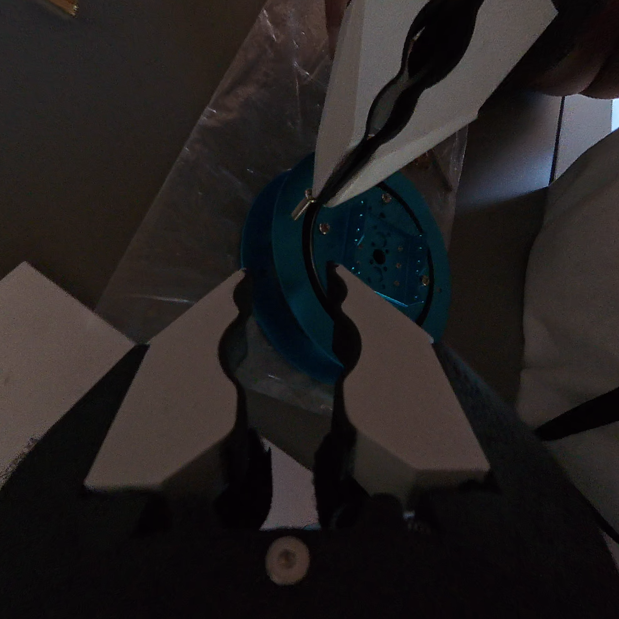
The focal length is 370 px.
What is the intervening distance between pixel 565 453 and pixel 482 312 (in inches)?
3.99

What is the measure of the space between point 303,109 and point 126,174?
10.9 cm

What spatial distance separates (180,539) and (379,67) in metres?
0.142

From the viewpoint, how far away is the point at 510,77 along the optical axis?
0.135 metres

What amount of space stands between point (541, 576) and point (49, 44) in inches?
8.14

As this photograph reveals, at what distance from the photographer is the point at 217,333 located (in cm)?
9.6

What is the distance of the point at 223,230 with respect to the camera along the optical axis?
16.4 cm

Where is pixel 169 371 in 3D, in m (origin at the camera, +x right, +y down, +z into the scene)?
(-0.033, 0.014, 0.084)

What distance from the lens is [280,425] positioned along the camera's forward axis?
0.540 ft

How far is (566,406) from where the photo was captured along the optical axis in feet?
0.864

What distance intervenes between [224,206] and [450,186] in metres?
0.182

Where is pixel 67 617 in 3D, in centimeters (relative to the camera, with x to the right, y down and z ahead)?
(-2.9, 3.7, 4.4)

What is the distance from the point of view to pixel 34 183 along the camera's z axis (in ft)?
0.408

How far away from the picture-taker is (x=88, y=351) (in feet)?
0.413

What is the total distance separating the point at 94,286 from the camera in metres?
0.130

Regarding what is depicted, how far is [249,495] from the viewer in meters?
0.151

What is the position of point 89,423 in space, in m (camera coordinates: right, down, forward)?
(-0.044, 0.022, 0.072)
